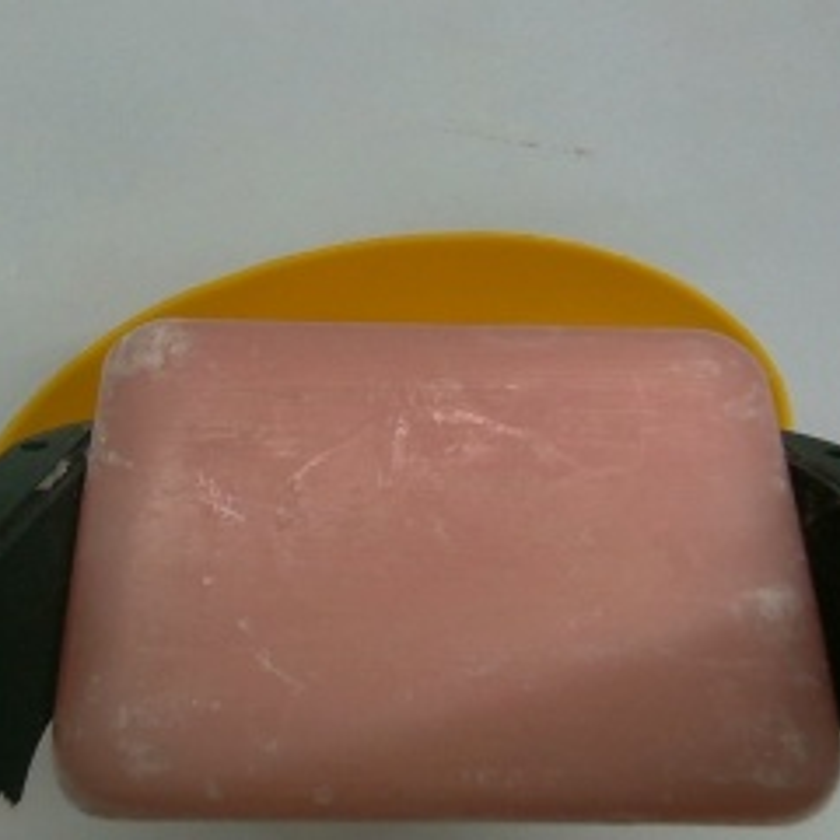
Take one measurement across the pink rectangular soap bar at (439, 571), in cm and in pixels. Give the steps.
Actual size ~ 7.3 cm
Edges: (76, 569), (807, 574)
Size in pixels = sqrt((807 - 76)**2 + (574 - 569)**2) = 731 px
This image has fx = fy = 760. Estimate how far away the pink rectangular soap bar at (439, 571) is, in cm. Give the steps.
Depth = focal length * actual size / size in pixels = 760 * 7.3 / 731 = 7.6 cm
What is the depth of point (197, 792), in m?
0.068
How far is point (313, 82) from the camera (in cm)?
20.3
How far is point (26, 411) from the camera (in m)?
0.108
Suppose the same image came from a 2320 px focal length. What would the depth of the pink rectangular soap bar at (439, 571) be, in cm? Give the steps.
Depth = focal length * actual size / size in pixels = 2320 * 7.3 / 731 = 23.2 cm
